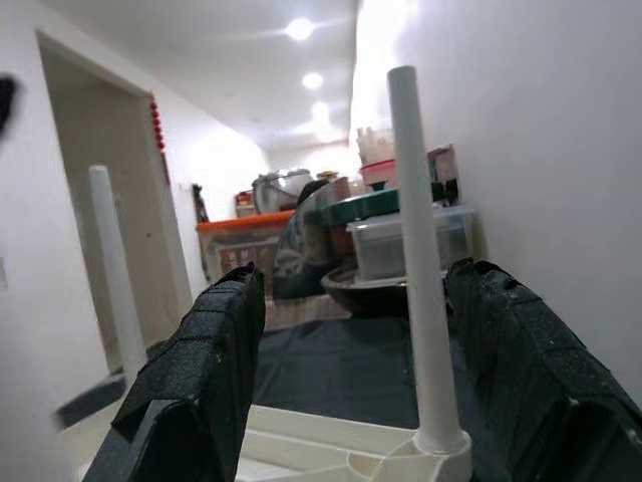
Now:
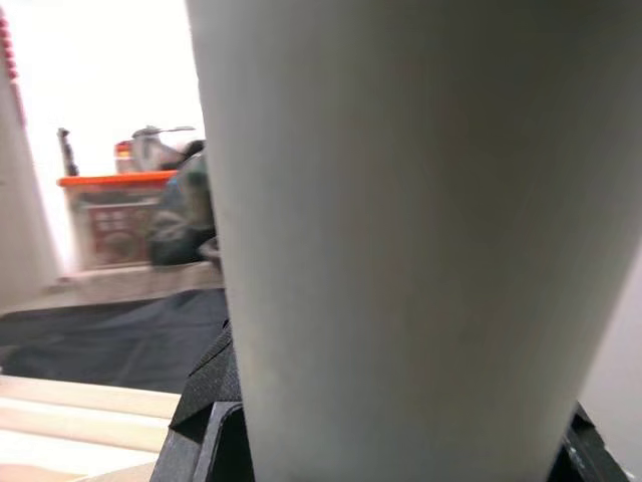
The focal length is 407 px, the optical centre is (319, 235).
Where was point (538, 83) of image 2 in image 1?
out of view
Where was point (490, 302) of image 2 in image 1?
out of view
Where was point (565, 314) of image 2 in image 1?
out of view
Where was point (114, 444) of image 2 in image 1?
[261, 458]
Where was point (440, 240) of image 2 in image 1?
out of view
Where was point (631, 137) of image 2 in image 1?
out of view
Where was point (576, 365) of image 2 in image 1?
out of view
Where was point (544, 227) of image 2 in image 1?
out of view
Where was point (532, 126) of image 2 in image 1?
out of view
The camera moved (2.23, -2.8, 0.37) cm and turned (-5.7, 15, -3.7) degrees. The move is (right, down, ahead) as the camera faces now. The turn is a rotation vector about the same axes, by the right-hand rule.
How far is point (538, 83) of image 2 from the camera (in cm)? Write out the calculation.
Same point in image 1: out of view, so can't triangulate
Depth by eye ≈ 3.8 cm
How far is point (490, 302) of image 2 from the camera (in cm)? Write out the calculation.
Same point in image 1: out of view, so can't triangulate
Depth by eye ≈ 4.6 cm
